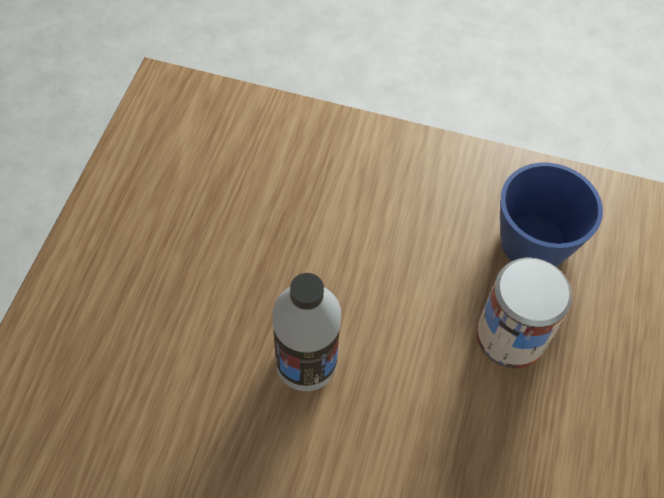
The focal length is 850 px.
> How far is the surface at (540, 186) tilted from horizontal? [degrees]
79
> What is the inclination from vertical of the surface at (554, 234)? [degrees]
89
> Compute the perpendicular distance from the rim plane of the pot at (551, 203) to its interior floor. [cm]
7.6
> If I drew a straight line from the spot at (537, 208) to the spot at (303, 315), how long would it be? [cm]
35.7
